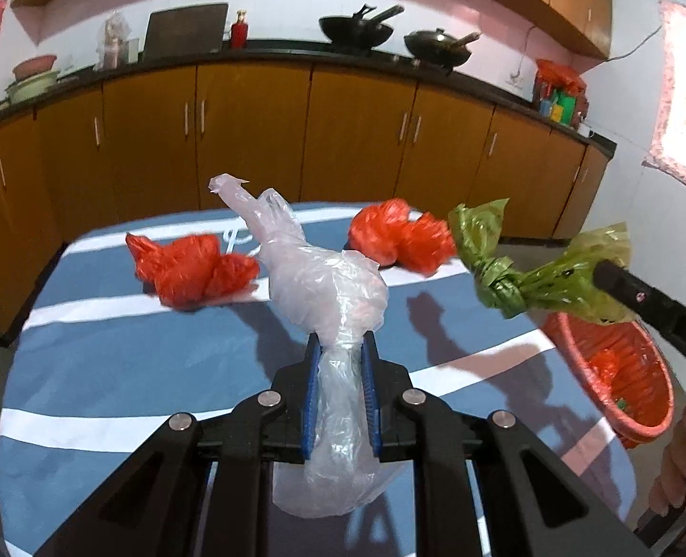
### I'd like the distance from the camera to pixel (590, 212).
around 1.433 metres

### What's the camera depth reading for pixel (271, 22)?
around 0.971 metres

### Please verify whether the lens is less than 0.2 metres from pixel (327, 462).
yes

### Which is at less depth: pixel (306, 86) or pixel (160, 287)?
pixel (160, 287)

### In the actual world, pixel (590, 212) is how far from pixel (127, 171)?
around 2.559 metres

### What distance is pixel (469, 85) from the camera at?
around 0.865 metres

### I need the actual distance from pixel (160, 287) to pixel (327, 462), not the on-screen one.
around 0.213 metres

